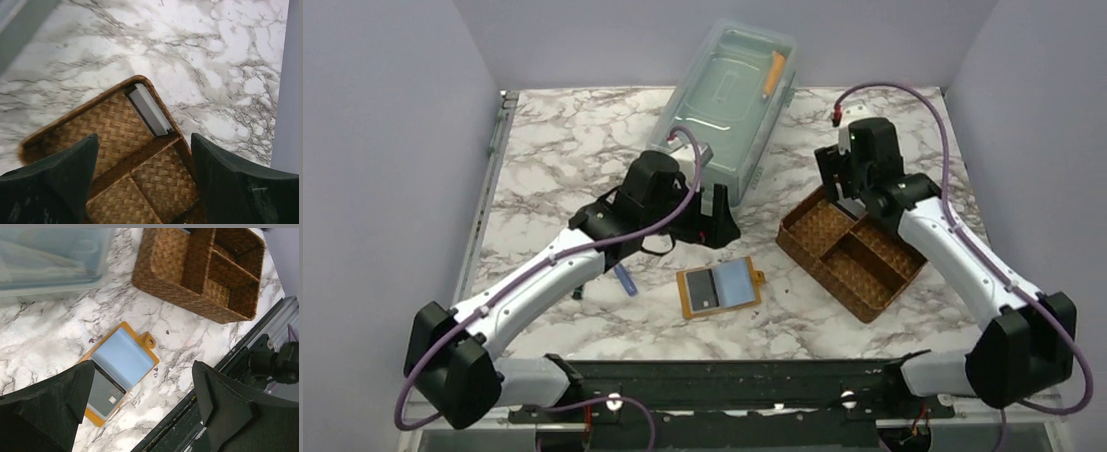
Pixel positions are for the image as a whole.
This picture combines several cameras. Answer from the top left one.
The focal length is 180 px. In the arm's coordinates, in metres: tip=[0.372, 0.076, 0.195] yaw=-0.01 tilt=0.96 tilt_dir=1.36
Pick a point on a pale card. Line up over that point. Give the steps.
Pale card: at (150, 109)
Spot straight below the gripper: (121, 131)
Gap right in the picture ≈ 0.040 m
Gap up in the picture ≈ 0.033 m
Picture right, in the arm's axes = (cos(yaw), sin(yaw)) = (cos(-0.01), sin(-0.01)) = (1.000, -0.010)
Picture up, in the arm's axes = (-sin(yaw), cos(yaw)) = (0.010, 1.000)
Move = gap right * picture right + gap up * picture up = 0.040 * (1.000, -0.010) + 0.033 * (0.010, 1.000) = (0.040, 0.033) m
Target = tip + move = (0.372, 0.076) + (0.040, 0.033) = (0.412, 0.109) m
Length of the move = sqrt(0.040^2 + 0.033^2) = 0.052 m
Lined up already (within 0.02 m)? 0.052 >= 0.02, so no
